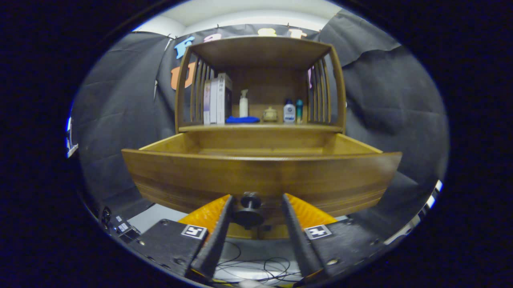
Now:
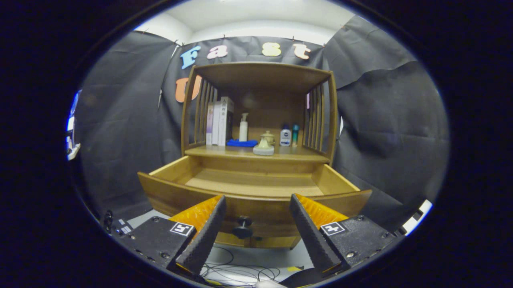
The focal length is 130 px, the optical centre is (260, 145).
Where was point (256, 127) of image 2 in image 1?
[257, 104]
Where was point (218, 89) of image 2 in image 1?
[214, 69]
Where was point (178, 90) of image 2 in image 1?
[173, 79]
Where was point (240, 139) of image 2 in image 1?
[241, 115]
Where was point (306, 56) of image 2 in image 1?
[303, 39]
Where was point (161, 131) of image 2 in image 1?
[159, 121]
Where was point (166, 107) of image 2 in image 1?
[162, 96]
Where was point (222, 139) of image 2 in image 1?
[221, 116]
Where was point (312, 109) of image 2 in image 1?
[315, 82]
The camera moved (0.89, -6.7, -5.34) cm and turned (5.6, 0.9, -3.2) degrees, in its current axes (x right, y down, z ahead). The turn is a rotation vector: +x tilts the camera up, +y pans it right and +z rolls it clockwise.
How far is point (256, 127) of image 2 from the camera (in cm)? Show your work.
In image 1: (257, 104)
Lens distortion: too large to triangulate
Depth by eye ≈ 74.7 cm
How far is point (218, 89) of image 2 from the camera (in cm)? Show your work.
In image 1: (214, 69)
Lens distortion: too large to triangulate
Depth by eye ≈ 67.7 cm
